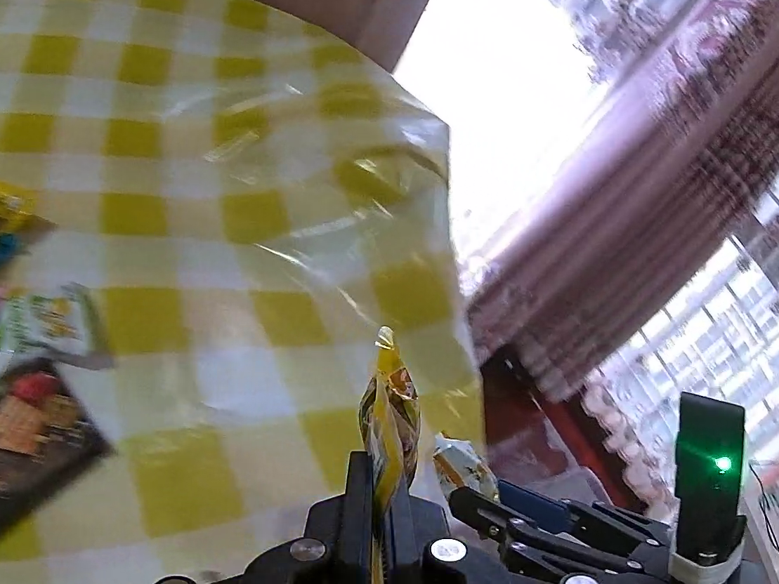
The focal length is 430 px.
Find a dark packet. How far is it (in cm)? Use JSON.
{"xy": [21, 438], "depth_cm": 15.0}
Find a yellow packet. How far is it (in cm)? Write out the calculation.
Pixel: (388, 410)
Edges: (359, 425), (419, 417)
Apparent size = √((419 - 359)² + (425 - 417)²) = 61 px
Real size ≈ 1.6 cm
Depth = focal length × real size / apparent size = 430 × 1.6 / 61 = 11.3 cm
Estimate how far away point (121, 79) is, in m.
0.335
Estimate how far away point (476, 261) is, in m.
1.162
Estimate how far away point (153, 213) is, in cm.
31.1
